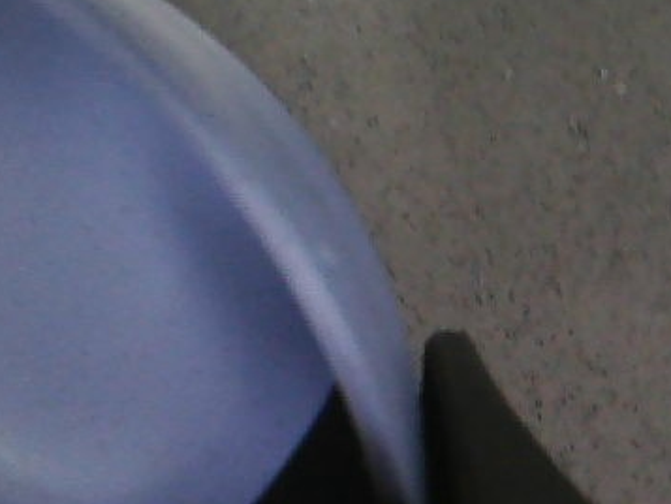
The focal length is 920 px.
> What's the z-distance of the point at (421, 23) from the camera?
About 426 mm.
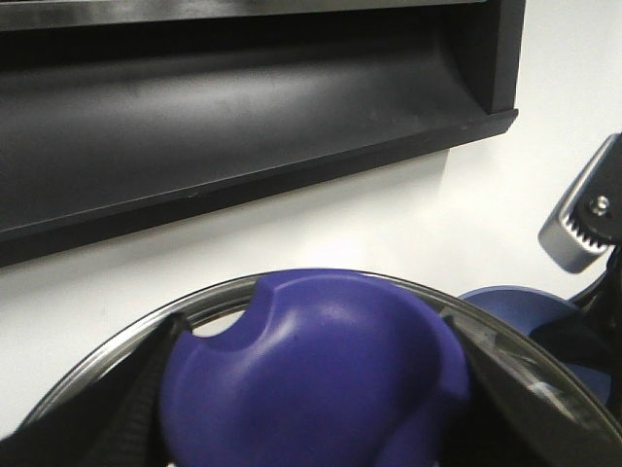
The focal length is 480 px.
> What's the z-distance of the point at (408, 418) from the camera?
About 86 mm.
